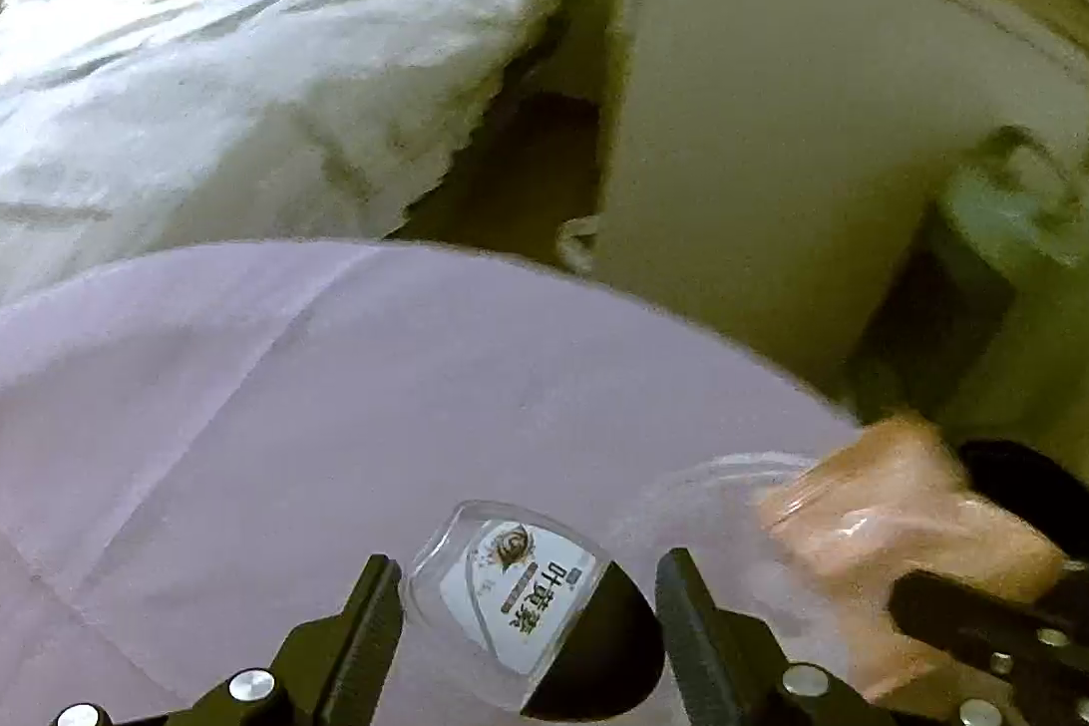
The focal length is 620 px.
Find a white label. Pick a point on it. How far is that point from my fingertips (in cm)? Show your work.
Where the fingertips would meet: at (529, 575), depth ≈ 13.1 cm
White label: at (519, 584), depth ≈ 11.4 cm
Forward = object depth - fingertip depth = 11.4 - 13.1 = -1.7 cm
Right of the fingertips ≈ -0.2 cm
Down from the fingertips ≈ -0.3 cm
Straight-line distance = sqrt(forward^2 + right^2 + down^2) = sqrt((-1.7)^2 + (-0.2)^2 + (-0.3)^2) = 1.7 cm
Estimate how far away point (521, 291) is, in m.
0.25
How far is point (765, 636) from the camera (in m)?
0.09
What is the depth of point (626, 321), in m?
0.24
